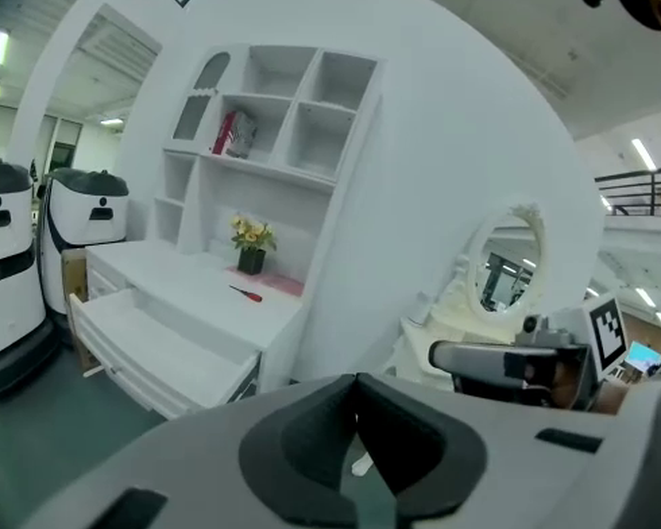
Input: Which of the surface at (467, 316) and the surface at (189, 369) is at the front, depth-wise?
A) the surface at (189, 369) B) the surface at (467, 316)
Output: A)
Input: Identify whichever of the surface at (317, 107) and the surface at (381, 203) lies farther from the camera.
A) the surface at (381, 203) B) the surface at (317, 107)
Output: A)
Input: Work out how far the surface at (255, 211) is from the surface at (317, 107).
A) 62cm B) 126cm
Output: A)
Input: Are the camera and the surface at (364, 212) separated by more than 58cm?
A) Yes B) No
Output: A)
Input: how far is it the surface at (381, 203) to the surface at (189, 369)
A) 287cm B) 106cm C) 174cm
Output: B)
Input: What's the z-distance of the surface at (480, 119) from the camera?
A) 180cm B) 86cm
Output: B)
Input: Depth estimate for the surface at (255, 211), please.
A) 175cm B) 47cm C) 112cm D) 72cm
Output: C)
